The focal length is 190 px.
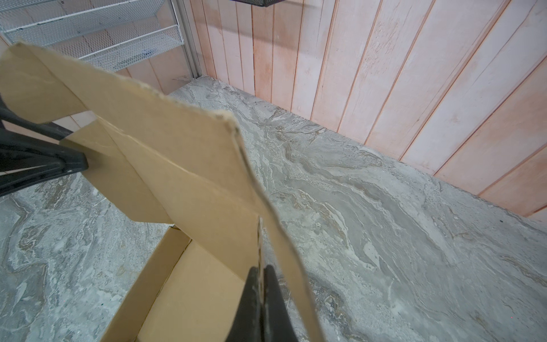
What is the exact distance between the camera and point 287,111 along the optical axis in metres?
0.545

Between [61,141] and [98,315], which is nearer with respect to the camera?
[61,141]

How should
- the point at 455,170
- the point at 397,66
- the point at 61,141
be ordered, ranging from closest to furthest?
the point at 61,141
the point at 397,66
the point at 455,170

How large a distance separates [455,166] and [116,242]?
2.088 ft

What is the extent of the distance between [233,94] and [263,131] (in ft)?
0.655

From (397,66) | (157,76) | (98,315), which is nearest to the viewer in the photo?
(98,315)

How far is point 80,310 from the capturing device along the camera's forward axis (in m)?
0.283

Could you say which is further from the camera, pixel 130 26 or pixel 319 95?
pixel 130 26

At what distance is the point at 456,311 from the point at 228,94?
0.648 m

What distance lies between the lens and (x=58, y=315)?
11.05 inches

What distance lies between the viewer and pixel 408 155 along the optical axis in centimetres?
40.5

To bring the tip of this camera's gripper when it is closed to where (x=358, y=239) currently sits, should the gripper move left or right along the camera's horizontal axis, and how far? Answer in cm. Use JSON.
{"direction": "right", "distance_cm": 16.7}

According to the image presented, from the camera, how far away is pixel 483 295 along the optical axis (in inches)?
10.52

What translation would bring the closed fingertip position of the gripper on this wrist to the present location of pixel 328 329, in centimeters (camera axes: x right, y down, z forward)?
(9.2, 15.2, 15.9)

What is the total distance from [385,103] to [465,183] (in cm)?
20.5

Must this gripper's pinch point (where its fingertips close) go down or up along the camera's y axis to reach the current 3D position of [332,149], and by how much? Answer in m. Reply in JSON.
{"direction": "up", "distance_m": 0.088}

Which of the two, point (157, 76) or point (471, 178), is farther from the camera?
point (157, 76)

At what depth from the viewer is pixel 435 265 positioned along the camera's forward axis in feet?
0.956

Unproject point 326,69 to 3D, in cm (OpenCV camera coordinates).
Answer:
(14.7, -20.0, 42.0)

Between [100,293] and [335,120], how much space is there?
21.67 inches

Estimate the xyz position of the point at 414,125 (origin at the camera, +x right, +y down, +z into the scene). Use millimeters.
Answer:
(297, -75, 366)

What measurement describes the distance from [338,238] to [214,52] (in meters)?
0.624

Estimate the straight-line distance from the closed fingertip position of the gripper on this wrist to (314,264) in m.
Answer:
0.244

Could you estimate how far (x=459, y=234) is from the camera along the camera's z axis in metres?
0.317

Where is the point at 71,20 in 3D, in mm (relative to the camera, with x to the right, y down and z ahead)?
(-434, -318, 440)

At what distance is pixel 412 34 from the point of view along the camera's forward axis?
0.990 feet

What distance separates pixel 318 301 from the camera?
272 mm
